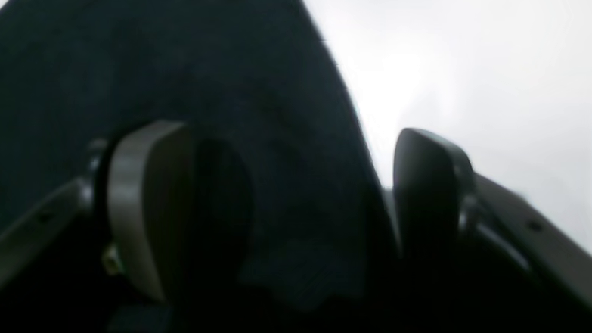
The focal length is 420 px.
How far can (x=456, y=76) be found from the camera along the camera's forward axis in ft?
0.510

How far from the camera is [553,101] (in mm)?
150

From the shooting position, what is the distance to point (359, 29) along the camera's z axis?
6.28 inches

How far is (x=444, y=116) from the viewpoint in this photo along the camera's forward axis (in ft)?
0.510

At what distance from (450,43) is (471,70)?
0.012 m

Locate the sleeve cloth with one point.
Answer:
[106,57]

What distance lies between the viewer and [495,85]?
153mm

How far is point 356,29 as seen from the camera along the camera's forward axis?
0.160 meters

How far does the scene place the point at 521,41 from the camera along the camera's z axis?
15.2 centimetres

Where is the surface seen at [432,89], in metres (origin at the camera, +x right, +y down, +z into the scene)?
(0.050, -0.028, 0.156)

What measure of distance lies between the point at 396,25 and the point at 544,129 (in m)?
0.065

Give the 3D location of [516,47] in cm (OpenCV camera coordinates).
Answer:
(7.8, -4.2, 15.2)

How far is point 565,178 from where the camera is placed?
14.8 cm

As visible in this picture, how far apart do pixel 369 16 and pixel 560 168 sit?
0.088 meters
